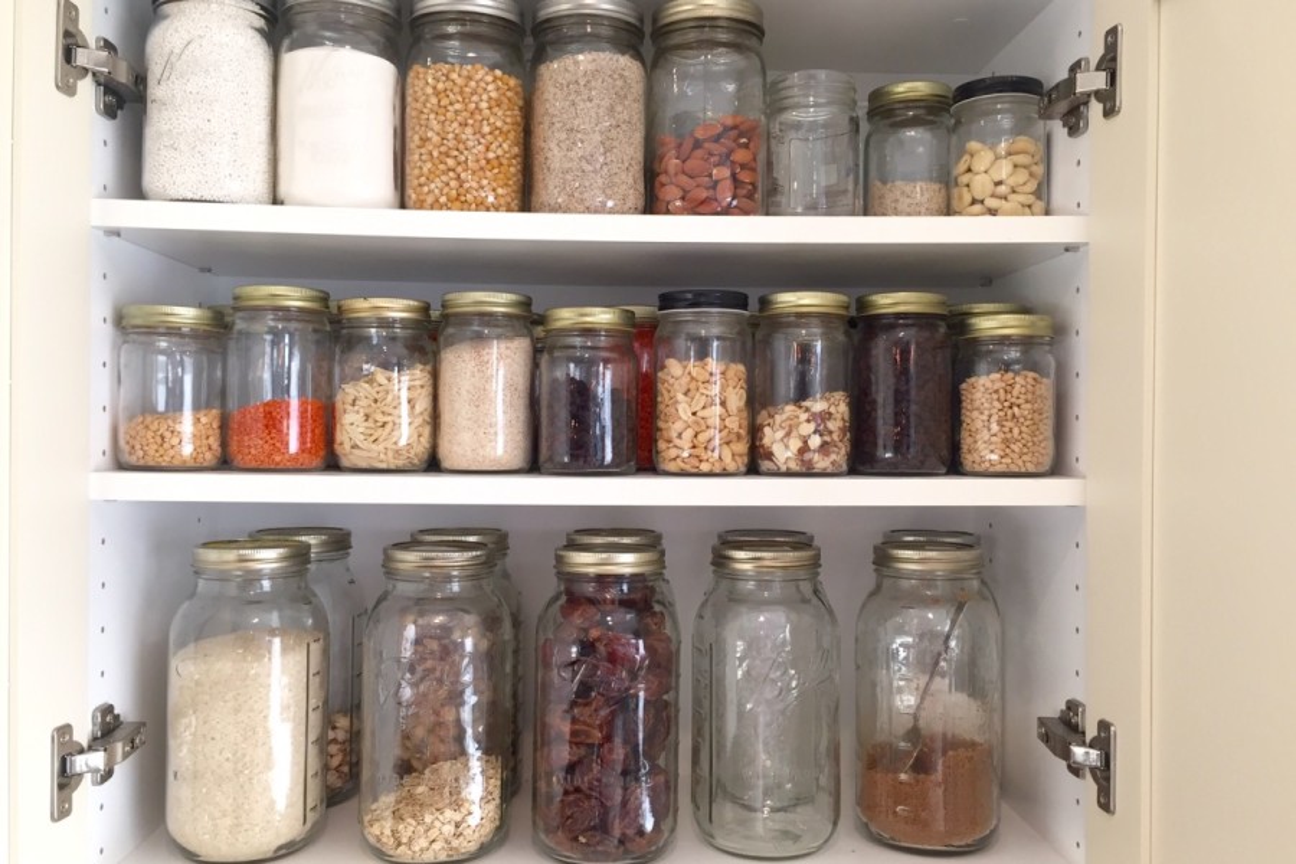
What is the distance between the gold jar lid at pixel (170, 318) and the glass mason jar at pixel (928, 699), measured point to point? 61.2cm
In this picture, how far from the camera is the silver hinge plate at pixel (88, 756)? 85.9cm
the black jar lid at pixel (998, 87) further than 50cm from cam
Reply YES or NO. YES
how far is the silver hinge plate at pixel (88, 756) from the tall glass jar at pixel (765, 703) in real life 46.4cm
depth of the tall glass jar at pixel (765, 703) 95.8cm
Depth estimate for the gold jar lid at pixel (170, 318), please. 92.2cm
